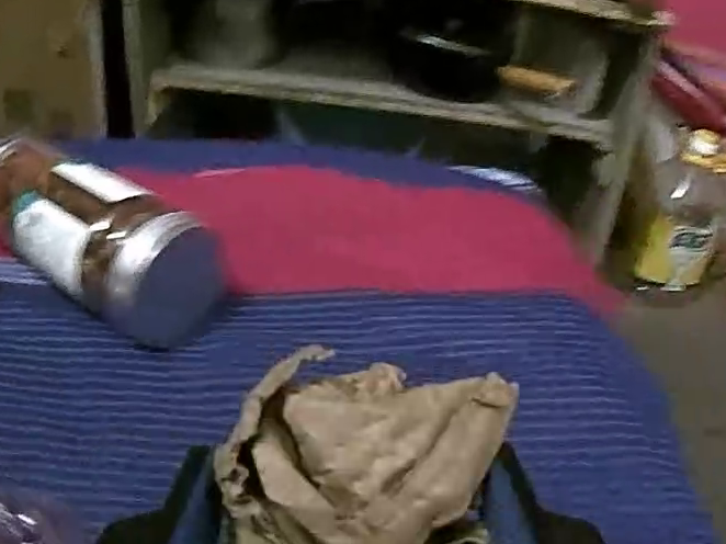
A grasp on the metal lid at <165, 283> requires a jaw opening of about 5.6 cm.
